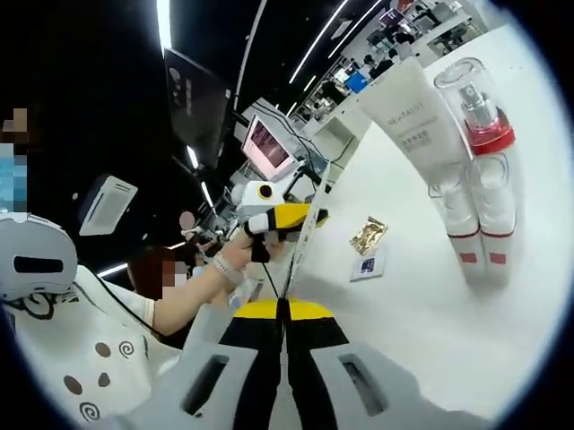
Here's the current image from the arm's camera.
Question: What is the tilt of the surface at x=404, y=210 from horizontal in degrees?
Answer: 0°

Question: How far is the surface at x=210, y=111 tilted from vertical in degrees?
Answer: 2°

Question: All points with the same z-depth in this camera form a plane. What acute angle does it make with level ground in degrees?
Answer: 77°

